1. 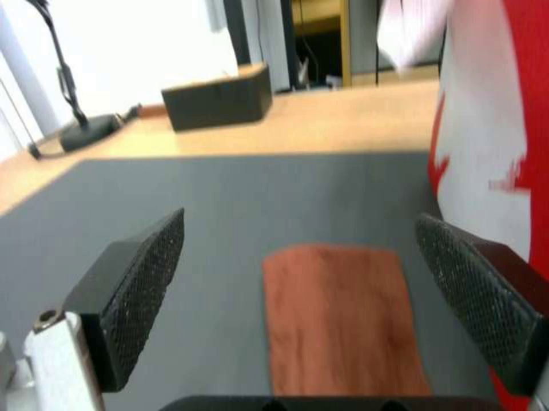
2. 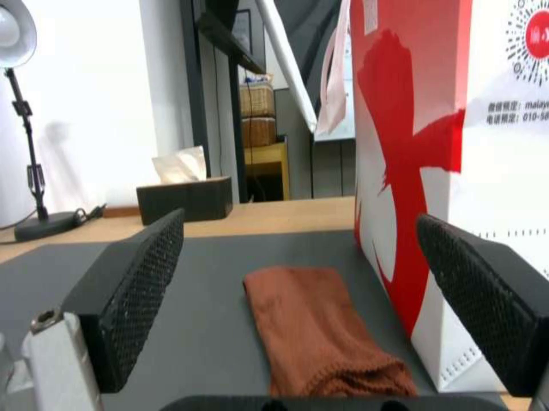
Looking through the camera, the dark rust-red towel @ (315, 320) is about 25cm away.
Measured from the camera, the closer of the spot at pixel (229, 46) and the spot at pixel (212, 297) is the spot at pixel (212, 297).
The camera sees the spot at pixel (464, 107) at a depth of 17cm.
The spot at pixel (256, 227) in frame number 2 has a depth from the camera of 64cm.
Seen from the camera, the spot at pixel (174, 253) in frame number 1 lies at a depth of 11cm.
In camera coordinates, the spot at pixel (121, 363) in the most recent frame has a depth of 8cm.
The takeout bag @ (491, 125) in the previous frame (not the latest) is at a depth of 15cm.
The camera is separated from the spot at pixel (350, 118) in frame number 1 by 54cm.
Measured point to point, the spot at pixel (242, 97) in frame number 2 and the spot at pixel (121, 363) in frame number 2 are 205cm apart.
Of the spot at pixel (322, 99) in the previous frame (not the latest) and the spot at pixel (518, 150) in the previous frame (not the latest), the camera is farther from the spot at pixel (322, 99) in the previous frame (not the latest).
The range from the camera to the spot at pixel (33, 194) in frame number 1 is 58cm.
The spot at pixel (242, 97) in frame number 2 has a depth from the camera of 202cm.
